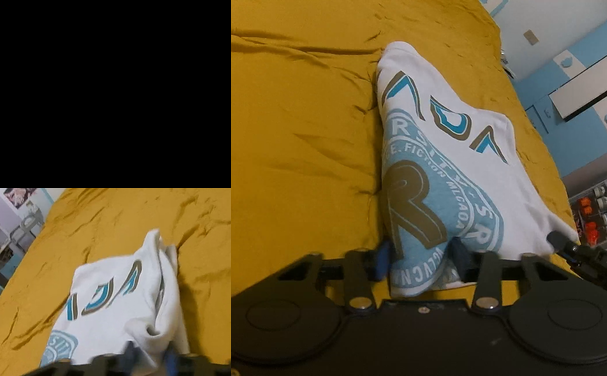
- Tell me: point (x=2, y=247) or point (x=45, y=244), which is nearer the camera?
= point (x=45, y=244)
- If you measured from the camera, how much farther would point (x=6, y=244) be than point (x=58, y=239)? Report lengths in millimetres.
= 670
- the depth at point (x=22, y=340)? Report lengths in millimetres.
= 517
